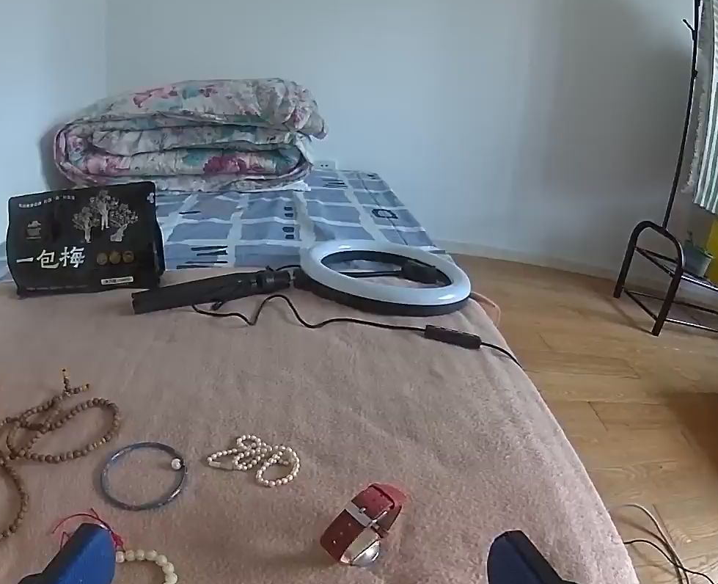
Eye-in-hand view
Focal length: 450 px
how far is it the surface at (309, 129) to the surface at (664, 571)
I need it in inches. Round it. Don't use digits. fifty-one inches
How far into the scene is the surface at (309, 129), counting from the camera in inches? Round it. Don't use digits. forty-five inches
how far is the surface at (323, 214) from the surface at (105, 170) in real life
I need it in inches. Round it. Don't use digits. twenty-four inches
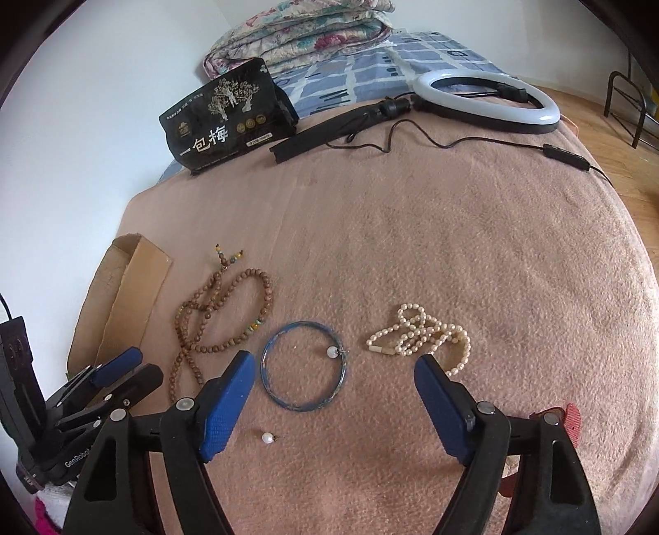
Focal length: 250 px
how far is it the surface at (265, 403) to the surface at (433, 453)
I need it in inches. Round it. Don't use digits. five inches
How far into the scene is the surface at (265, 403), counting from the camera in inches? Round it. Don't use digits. seven inches
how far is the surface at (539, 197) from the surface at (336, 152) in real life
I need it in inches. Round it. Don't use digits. ten inches
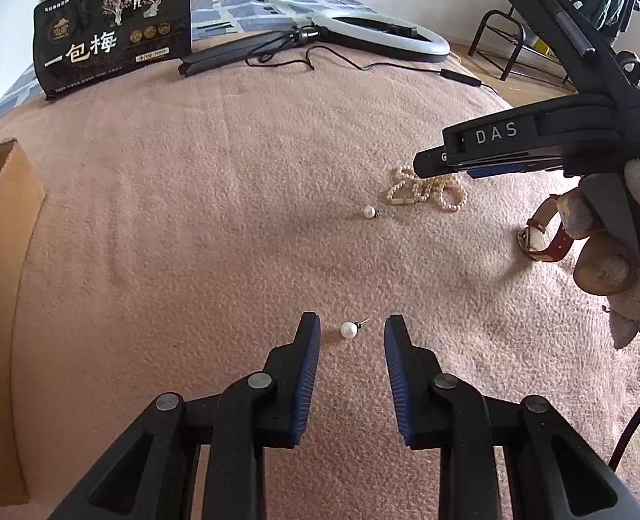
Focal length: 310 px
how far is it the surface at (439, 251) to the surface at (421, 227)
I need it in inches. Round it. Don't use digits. one inch
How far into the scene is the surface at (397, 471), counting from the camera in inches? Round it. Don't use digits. five inches
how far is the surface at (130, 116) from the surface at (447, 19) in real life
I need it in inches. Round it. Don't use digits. eighty inches
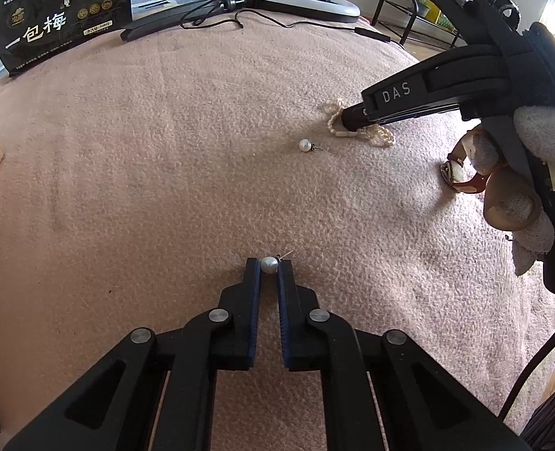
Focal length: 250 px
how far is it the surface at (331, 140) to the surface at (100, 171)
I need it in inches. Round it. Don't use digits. seven inches
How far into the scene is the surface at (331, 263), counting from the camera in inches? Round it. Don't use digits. five inches
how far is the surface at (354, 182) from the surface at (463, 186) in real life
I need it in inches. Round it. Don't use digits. four inches
